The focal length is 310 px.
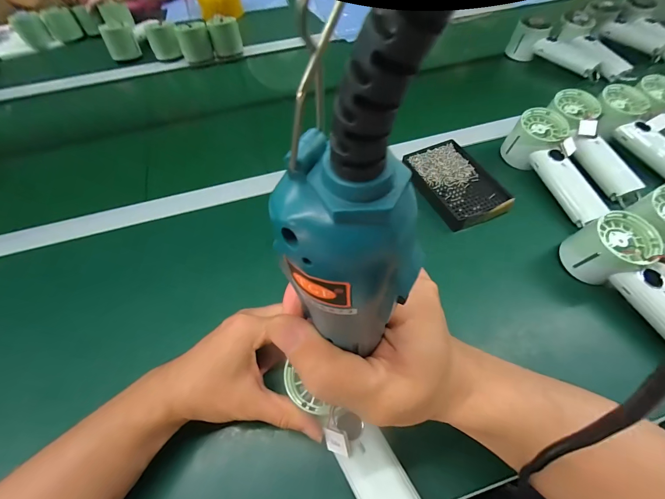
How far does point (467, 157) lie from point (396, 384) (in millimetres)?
419

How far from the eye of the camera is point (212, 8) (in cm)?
85.1

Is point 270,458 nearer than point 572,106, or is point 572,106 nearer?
point 270,458

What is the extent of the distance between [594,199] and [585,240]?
0.315ft

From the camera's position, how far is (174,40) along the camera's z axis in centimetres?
69.5

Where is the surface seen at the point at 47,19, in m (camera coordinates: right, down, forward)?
(-0.706, -0.572, 0.765)

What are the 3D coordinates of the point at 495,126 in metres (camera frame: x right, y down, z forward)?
(0.267, -0.201, 0.505)

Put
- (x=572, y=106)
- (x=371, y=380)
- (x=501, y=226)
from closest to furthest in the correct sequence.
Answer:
(x=371, y=380)
(x=501, y=226)
(x=572, y=106)

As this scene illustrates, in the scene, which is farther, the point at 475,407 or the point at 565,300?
the point at 565,300

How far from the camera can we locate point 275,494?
0.275 m

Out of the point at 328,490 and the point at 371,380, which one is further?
the point at 328,490

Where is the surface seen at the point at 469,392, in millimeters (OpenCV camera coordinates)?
(77, 80, 173)

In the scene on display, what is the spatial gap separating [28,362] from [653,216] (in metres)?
1.319

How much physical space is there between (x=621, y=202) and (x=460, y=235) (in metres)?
0.225

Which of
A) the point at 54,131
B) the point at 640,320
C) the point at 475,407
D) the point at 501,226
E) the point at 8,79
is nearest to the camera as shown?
the point at 475,407

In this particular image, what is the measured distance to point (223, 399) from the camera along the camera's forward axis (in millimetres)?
238

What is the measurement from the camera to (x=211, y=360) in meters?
0.247

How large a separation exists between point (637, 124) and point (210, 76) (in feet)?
2.664

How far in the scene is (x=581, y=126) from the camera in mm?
436

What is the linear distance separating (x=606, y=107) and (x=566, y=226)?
0.211 metres

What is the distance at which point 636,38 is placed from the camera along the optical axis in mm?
635

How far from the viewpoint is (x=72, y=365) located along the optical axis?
2.998ft

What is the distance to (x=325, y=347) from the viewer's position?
125 millimetres
